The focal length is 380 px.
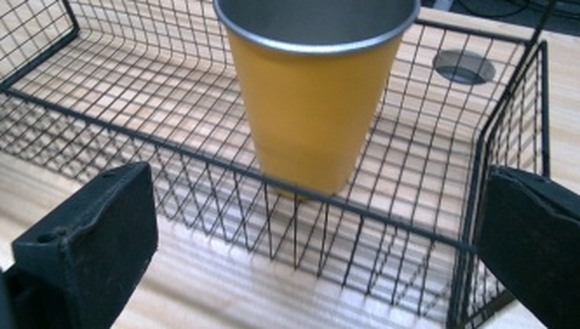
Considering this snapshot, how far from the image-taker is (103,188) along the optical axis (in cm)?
7.4

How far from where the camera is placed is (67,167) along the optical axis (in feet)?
0.82

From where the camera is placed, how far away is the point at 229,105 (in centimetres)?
28.4

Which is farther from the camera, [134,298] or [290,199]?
[290,199]

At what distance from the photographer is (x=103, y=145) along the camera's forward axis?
261mm

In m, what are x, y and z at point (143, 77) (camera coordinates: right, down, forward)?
(-0.120, -0.072, 0.309)

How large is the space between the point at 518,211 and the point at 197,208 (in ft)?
0.59

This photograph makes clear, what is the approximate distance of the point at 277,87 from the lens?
153mm

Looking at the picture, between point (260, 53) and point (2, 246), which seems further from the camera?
point (2, 246)

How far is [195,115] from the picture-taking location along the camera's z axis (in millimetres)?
278

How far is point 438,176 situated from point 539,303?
0.17 meters

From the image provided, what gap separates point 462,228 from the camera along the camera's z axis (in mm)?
217

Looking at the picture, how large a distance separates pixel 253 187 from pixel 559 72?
269 mm

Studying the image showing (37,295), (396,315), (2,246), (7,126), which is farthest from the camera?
(7,126)

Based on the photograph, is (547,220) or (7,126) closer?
(547,220)

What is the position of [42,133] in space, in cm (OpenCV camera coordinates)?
(-17.9, -2.3, 26.9)

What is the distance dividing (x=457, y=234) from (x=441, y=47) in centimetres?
18.8

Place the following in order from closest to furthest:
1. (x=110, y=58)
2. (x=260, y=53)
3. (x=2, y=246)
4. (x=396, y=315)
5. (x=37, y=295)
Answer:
1. (x=37, y=295)
2. (x=260, y=53)
3. (x=396, y=315)
4. (x=2, y=246)
5. (x=110, y=58)

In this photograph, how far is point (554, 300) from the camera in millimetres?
69

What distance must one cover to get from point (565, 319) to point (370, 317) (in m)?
0.13

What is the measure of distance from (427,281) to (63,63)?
329 mm

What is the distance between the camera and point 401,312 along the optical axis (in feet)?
0.62

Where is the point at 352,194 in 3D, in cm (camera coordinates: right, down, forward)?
(3.8, 1.8, 23.2)
